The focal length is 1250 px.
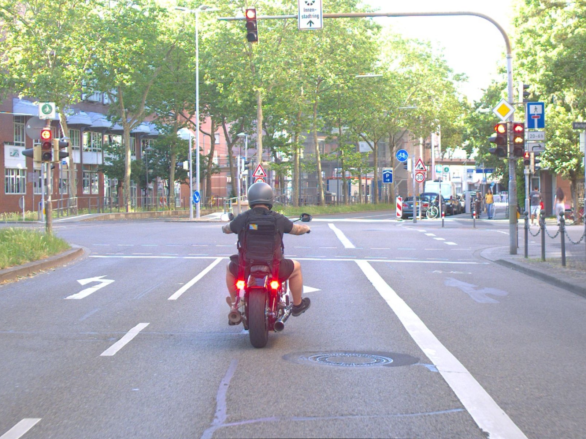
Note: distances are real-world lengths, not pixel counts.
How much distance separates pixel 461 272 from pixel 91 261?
780 centimetres

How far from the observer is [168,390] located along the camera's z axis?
9.65 m

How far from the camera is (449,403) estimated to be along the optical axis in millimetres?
9202

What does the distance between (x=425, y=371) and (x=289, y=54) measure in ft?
190

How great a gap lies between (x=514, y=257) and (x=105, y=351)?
1807 cm

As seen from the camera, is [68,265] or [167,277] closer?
[167,277]

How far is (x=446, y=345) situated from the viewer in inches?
492

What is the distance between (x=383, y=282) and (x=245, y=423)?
12.5 metres

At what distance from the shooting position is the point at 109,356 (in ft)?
37.9

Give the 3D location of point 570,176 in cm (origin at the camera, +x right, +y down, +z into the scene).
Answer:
(1431, -222, 6446)

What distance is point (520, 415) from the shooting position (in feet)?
28.4

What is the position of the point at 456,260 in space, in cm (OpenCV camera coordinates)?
(357, 90, 2743)

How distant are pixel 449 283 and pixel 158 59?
55315 mm

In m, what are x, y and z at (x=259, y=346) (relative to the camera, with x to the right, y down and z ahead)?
(-0.32, 1.19, 11.76)

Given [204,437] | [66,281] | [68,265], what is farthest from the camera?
[68,265]

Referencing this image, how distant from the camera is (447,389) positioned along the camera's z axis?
9.85 m

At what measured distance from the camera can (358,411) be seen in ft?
29.3

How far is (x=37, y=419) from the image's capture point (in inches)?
335

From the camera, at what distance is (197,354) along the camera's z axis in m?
11.8

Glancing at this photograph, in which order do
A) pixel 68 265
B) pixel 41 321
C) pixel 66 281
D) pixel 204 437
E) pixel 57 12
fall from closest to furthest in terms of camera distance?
1. pixel 204 437
2. pixel 41 321
3. pixel 66 281
4. pixel 68 265
5. pixel 57 12

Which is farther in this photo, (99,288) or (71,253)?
(71,253)

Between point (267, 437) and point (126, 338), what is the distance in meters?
5.34

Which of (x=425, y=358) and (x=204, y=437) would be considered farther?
(x=425, y=358)
